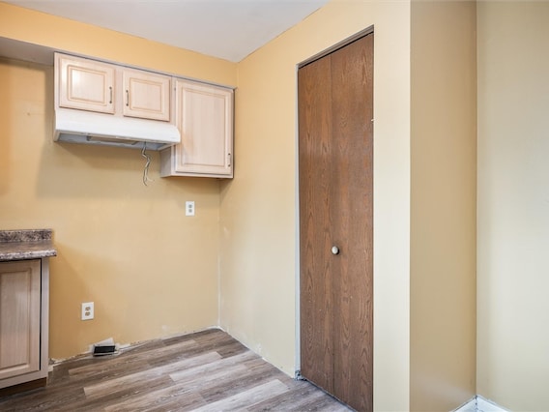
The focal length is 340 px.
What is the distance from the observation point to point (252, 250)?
102 inches

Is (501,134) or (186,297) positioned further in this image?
(186,297)

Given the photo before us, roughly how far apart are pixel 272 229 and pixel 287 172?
429mm

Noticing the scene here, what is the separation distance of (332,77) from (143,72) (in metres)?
1.36

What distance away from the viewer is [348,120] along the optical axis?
6.05 ft

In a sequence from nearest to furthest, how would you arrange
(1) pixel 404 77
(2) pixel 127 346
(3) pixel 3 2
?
(1) pixel 404 77 < (3) pixel 3 2 < (2) pixel 127 346

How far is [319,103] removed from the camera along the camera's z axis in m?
2.02

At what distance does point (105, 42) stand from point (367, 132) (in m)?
1.83

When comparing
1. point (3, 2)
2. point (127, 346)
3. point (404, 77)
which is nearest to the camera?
point (404, 77)

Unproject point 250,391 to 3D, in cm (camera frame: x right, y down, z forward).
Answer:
(-14, 112, 203)

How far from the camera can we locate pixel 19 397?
191cm

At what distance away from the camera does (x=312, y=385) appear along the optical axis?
209 centimetres

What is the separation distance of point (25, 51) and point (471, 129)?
2721 millimetres

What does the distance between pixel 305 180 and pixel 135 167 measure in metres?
1.41

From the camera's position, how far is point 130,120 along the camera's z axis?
7.39 feet

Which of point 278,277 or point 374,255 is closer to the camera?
point 374,255

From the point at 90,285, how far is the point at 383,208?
215cm

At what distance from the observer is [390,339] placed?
1.62 meters

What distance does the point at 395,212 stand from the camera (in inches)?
62.6

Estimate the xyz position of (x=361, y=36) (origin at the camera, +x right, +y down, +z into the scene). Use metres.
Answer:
(0.46, -0.89, 1.77)

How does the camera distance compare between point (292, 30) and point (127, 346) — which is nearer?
point (292, 30)

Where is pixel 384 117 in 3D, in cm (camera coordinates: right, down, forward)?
(54, -43, 164)

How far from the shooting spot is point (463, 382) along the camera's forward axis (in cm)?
178
